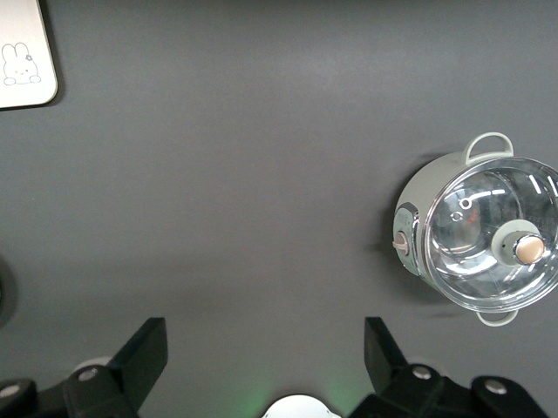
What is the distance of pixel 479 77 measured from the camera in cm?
57.9

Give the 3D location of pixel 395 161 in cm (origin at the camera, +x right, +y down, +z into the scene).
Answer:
(20.4, -8.7, 60.3)

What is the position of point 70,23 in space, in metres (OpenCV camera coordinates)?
(-0.344, -0.305, 0.544)

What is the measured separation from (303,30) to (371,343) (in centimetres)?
54.7

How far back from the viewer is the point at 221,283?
640 millimetres

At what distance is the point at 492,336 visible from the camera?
26.79 inches

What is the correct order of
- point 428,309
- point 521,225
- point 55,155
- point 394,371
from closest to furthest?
point 394,371 < point 521,225 < point 55,155 < point 428,309

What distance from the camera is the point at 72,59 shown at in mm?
555

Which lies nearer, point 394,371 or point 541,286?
point 394,371

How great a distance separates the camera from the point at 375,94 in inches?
22.77

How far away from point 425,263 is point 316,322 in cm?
25.5

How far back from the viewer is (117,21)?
54.6cm

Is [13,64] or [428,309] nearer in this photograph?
[13,64]

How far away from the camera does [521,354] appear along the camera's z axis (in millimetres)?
691

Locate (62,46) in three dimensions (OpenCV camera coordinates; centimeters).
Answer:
(-36.1, -27.0, 55.1)

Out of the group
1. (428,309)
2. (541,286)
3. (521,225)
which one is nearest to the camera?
(521,225)

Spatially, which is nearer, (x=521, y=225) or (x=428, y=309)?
(x=521, y=225)

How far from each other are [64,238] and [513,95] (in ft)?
2.766

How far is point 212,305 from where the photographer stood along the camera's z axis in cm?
64.8

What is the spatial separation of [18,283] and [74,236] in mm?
147

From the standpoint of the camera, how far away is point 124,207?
23.84 inches

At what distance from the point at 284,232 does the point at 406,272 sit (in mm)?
249

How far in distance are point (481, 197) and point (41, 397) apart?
0.590 meters
